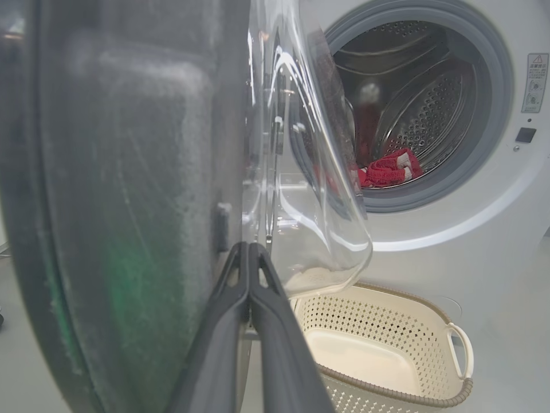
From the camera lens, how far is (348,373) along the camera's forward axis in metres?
0.554

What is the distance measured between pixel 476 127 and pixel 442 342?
37.4 centimetres

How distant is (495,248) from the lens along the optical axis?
0.517 metres

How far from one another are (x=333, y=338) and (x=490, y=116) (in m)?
0.504

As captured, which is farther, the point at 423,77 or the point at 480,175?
the point at 423,77

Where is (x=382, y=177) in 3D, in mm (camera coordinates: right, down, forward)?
(212, -55, 578)

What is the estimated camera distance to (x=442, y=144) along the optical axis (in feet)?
1.741

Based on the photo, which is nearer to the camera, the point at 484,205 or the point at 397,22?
the point at 397,22

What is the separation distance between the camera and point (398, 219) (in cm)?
54.1

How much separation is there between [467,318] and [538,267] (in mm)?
583

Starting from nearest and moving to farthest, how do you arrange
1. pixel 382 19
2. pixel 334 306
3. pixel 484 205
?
pixel 382 19, pixel 484 205, pixel 334 306

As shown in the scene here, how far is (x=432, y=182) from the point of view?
508mm

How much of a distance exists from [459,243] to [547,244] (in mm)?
887

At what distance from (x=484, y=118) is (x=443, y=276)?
0.290 meters

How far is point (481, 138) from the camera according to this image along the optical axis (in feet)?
1.493

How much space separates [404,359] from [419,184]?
1.200 feet

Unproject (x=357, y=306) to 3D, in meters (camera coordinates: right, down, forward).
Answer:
(0.176, 0.214, 0.606)

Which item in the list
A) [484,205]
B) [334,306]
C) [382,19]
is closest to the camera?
[382,19]

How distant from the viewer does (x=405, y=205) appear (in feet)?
1.715

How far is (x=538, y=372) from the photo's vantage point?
1.991 feet

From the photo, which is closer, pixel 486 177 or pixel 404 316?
pixel 486 177

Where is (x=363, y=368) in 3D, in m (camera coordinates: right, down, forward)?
(0.181, 0.333, 0.570)

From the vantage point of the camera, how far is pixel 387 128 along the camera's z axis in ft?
2.552
